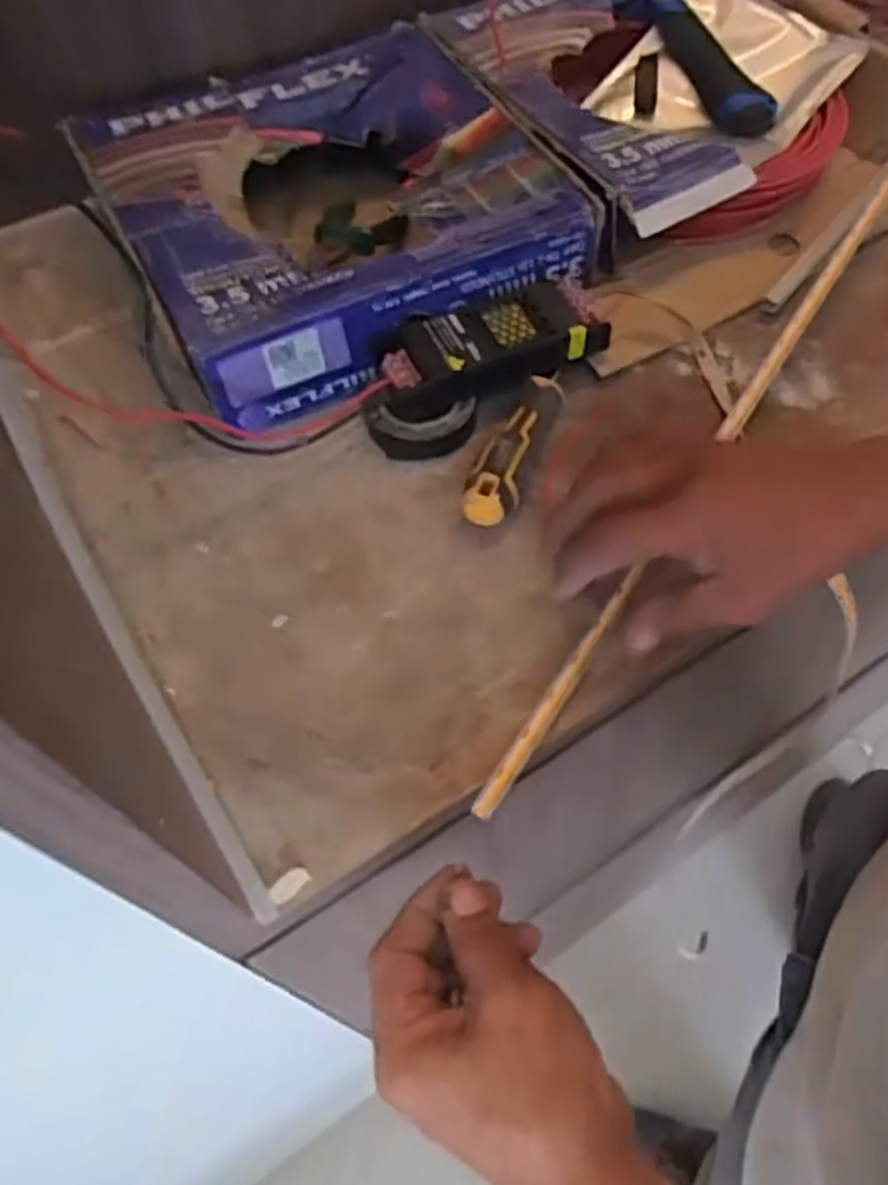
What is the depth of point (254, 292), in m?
0.567
